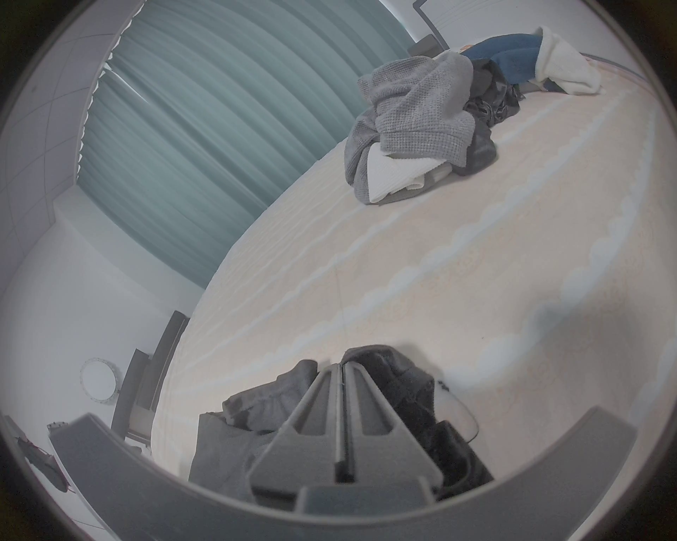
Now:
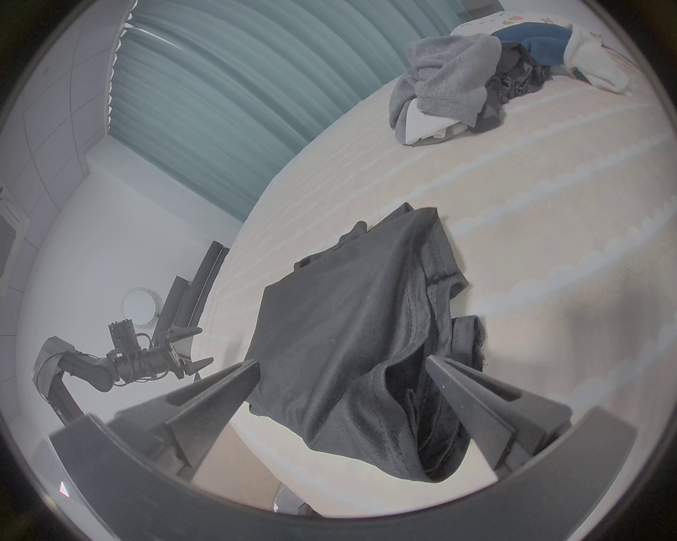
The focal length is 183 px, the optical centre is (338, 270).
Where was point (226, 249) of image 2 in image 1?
[186, 322]
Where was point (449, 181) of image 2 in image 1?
[453, 259]
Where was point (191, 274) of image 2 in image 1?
[152, 346]
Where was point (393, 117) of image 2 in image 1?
[350, 171]
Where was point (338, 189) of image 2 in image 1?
[288, 269]
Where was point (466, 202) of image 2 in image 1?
[495, 301]
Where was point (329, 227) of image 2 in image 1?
[276, 331]
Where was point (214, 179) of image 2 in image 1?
[176, 244]
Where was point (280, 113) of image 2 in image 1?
[239, 178]
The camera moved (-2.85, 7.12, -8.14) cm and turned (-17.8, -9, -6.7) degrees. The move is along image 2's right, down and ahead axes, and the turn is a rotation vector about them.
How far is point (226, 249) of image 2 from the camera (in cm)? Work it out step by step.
In image 1: (186, 322)
Lens distortion: too large to triangulate
Depth by eye: about 227.5 cm
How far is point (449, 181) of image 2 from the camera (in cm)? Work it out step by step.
In image 1: (453, 259)
Lens distortion: too large to triangulate
Depth by eye: about 17.5 cm
